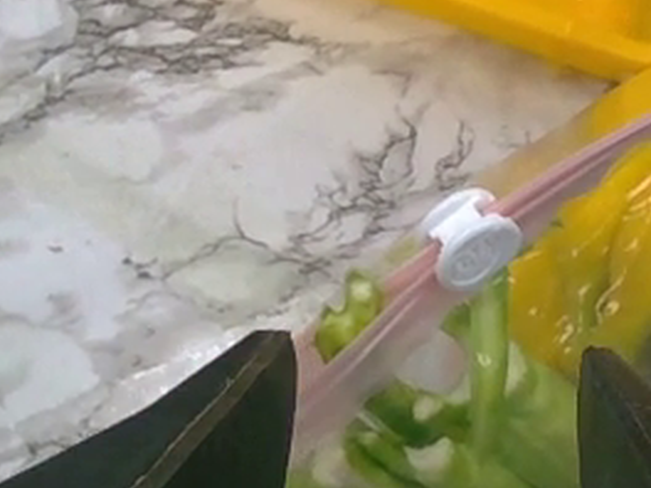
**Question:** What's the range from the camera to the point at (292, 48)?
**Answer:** 47.6 centimetres

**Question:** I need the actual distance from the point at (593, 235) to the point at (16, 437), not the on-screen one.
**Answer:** 30.5 centimetres

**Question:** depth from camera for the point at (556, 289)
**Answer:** 24.8 centimetres

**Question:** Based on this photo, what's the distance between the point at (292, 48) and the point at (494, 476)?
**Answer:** 32.0 centimetres

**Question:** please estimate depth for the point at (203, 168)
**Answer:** 46.9 centimetres

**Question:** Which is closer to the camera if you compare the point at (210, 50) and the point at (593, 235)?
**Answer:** The point at (593, 235)

